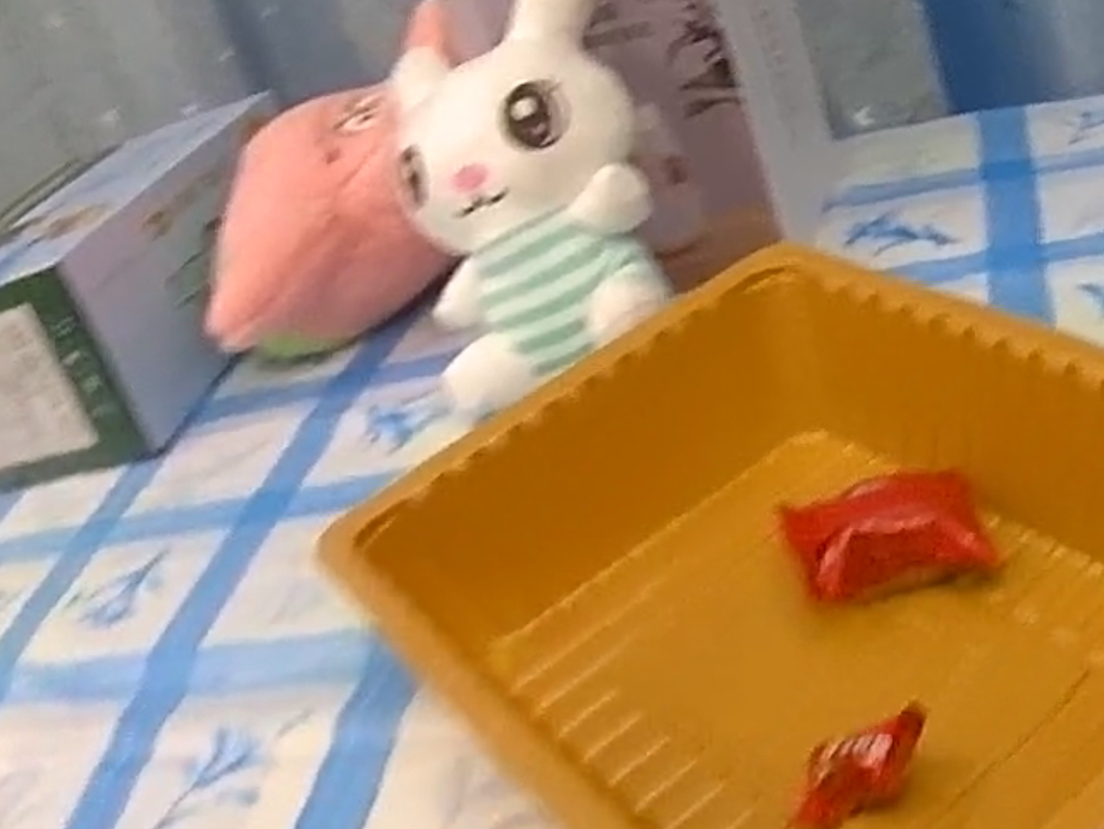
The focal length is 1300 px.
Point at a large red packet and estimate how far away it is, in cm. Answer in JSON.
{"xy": [888, 544], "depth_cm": 40.5}
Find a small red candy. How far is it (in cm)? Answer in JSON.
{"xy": [855, 767], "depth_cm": 34.7}
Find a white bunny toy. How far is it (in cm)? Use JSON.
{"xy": [528, 179], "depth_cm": 52.8}
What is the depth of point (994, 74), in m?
0.75
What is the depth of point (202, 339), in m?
0.72
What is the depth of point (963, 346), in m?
0.42
